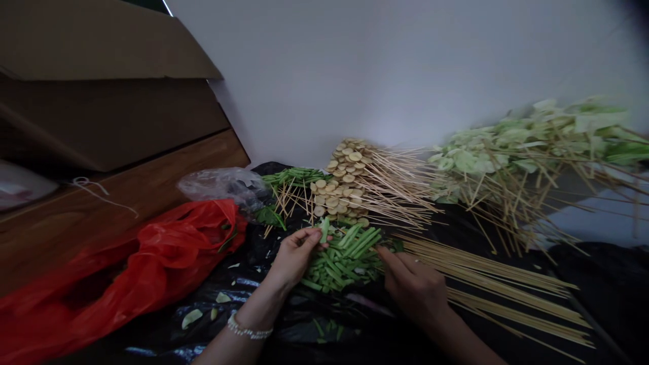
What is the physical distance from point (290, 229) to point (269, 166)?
365 millimetres

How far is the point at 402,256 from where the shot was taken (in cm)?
23.8

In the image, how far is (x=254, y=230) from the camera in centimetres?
40.7

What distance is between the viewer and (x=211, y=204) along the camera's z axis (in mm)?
356

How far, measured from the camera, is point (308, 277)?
0.989 ft

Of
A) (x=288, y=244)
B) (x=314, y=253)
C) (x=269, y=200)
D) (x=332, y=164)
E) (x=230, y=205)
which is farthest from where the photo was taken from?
(x=269, y=200)

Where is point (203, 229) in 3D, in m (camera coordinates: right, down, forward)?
(-0.274, 0.127, 0.342)

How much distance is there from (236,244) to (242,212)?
0.132 meters

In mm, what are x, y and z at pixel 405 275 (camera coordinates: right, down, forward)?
(98, 155, 205)

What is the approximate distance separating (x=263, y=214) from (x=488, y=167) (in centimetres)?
57.8

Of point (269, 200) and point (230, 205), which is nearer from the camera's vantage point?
point (230, 205)

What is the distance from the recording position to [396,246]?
360 mm

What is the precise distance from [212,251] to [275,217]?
0.147 m

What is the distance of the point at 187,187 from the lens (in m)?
0.401

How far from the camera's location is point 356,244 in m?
0.266

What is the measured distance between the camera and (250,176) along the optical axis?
449mm

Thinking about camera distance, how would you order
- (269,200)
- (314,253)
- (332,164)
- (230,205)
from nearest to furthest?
(314,253) < (230,205) < (332,164) < (269,200)

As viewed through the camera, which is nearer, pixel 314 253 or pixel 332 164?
pixel 314 253

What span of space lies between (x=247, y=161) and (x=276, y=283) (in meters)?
0.644

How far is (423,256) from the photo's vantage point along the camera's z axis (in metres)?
0.345

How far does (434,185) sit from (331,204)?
33.9 centimetres

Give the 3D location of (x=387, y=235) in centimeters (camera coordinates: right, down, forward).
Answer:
(14.1, 16.6, 38.8)
